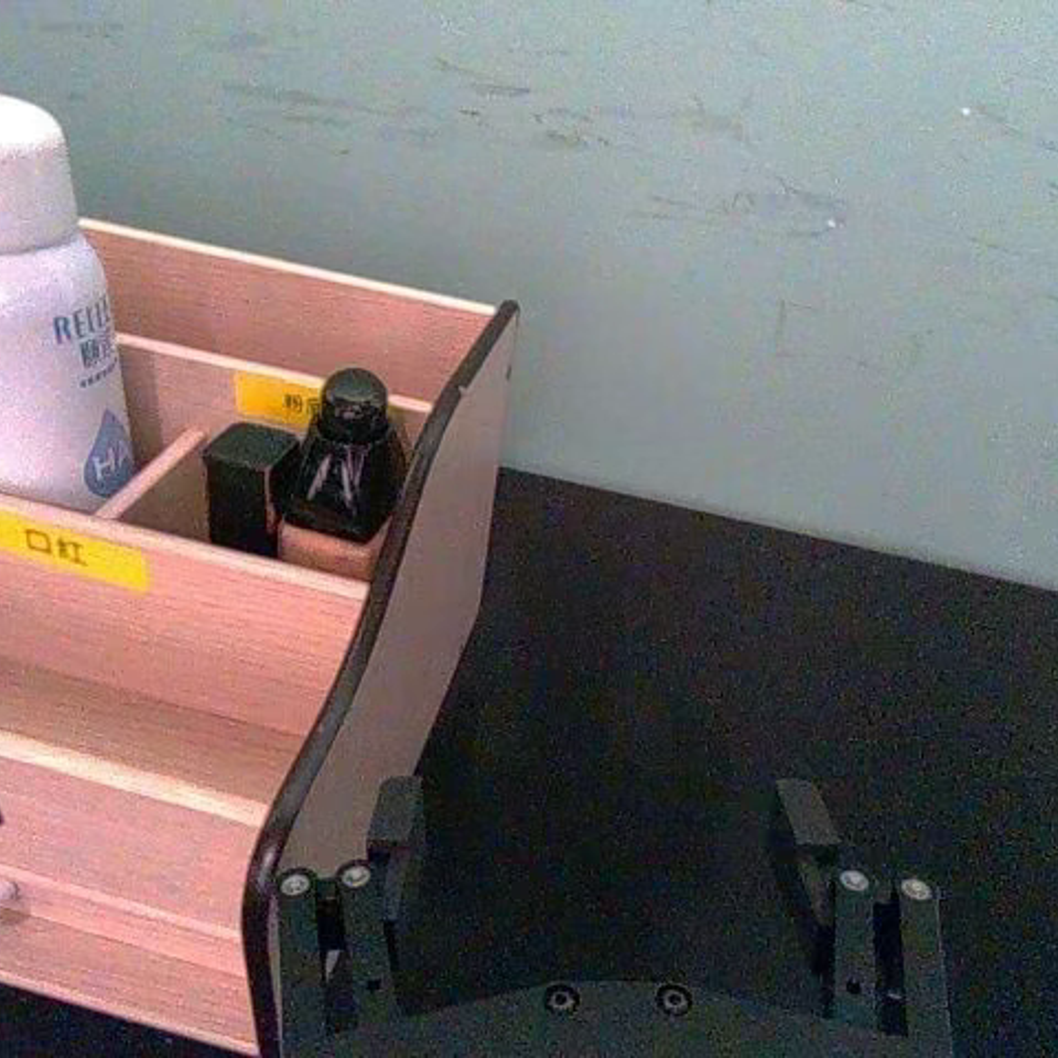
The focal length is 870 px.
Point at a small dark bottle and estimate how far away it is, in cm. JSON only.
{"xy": [351, 472], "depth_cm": 22.1}
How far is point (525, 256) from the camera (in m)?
0.40
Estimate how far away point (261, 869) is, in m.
0.17
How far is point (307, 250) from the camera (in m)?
0.42
